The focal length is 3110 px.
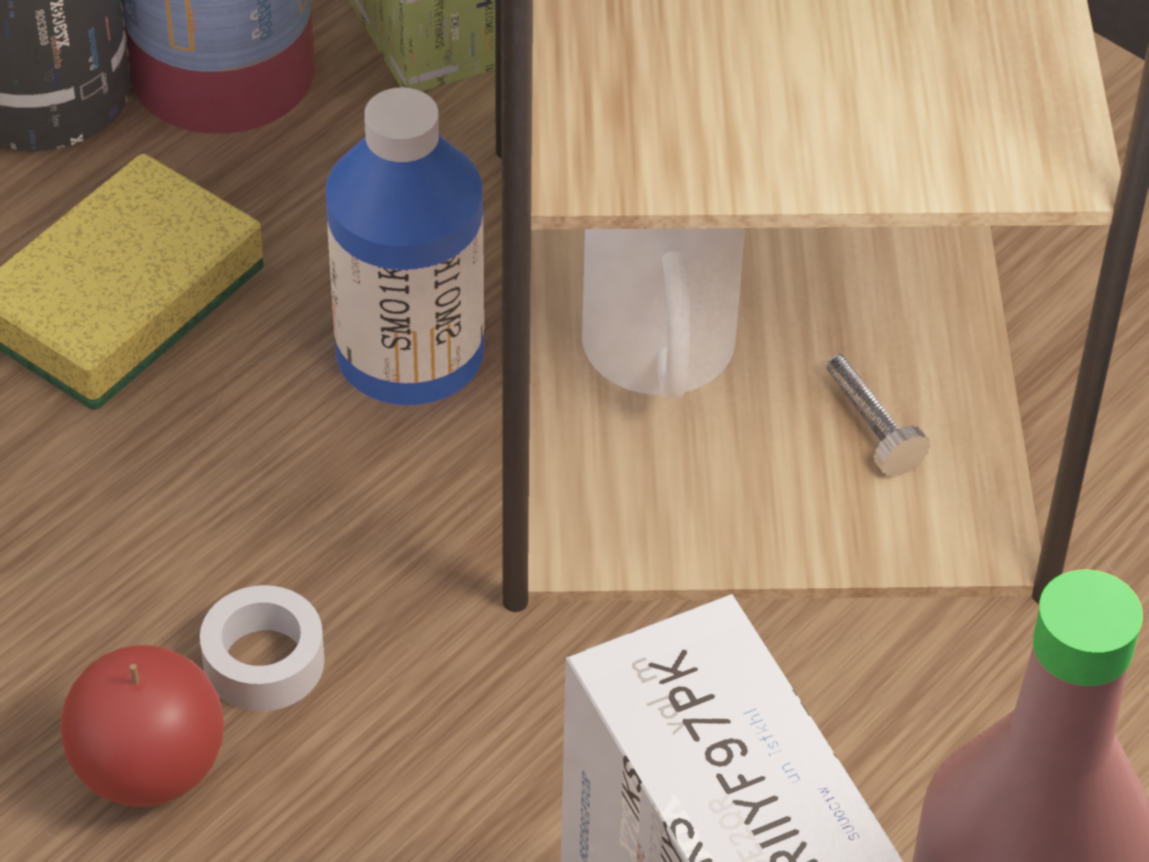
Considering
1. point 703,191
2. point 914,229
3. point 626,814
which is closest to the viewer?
point 626,814

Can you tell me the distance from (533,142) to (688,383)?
23.9 cm

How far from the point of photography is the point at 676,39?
117.4 cm

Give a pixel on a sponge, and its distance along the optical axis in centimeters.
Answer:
(123, 280), 136.1 centimeters

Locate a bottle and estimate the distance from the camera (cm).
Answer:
[406, 256], 128.4 cm

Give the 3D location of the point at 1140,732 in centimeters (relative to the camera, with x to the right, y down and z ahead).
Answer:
(22.8, 12.1, 125.1)

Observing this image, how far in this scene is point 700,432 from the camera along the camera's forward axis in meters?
1.340

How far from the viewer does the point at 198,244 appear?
1376 millimetres

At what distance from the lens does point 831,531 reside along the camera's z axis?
1.306m

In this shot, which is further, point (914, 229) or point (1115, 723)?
point (914, 229)

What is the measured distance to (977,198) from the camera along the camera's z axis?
3.683 ft

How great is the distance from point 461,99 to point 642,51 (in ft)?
1.053

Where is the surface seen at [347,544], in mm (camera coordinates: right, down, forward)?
(-95, 48, 1306)

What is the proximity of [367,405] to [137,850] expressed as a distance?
24.2 centimetres

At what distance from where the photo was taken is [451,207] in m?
1.283

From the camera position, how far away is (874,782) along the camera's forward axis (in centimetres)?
123.3

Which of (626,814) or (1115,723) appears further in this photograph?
(626,814)

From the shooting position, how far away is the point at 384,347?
1.329m

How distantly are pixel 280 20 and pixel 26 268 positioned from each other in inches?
6.67
